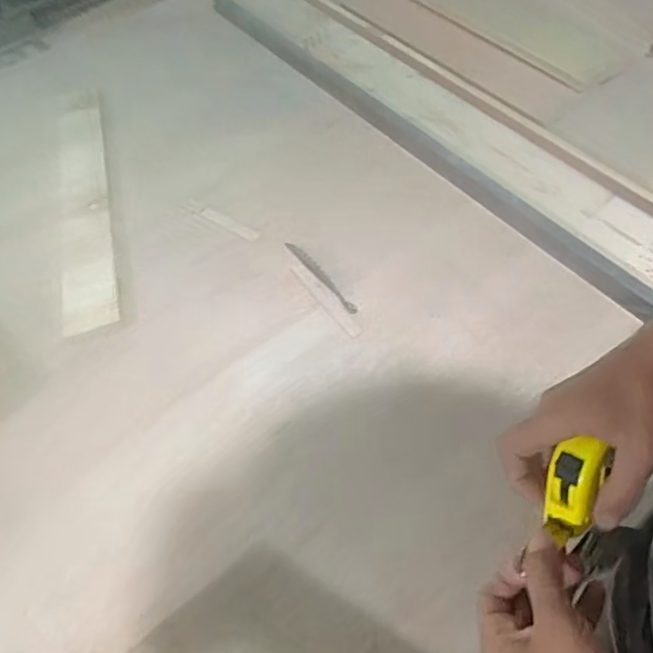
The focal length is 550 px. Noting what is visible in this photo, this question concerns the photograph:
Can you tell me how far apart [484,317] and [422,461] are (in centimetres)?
19.1

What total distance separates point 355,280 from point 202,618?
40.4 centimetres

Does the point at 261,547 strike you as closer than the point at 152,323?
Yes

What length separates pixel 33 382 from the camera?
74.2 cm

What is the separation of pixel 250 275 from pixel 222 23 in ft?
2.368

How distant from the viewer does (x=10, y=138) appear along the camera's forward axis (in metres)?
1.025

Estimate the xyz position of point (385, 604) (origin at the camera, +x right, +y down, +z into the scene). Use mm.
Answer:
(60, 255, 545)

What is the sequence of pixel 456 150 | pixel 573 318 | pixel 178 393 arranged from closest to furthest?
pixel 573 318, pixel 178 393, pixel 456 150

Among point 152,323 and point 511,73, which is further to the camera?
point 511,73

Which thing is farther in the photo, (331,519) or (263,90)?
(263,90)

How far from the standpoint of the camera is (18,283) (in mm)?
834

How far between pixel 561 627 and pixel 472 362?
38.3 centimetres

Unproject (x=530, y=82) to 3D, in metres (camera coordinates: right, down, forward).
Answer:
(0.384, -0.459, 0.947)

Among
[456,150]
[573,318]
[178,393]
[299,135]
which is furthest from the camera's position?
[299,135]

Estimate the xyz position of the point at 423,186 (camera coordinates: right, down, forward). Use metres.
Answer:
(0.154, -0.219, 0.828)

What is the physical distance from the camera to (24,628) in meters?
0.609

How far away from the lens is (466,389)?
25.43 inches

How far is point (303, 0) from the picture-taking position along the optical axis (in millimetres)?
1217

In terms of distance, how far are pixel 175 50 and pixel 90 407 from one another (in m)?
0.768

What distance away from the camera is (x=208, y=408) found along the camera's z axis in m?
0.688

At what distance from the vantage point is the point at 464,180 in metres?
0.796

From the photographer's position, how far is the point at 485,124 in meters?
0.838

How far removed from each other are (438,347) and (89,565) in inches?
16.77
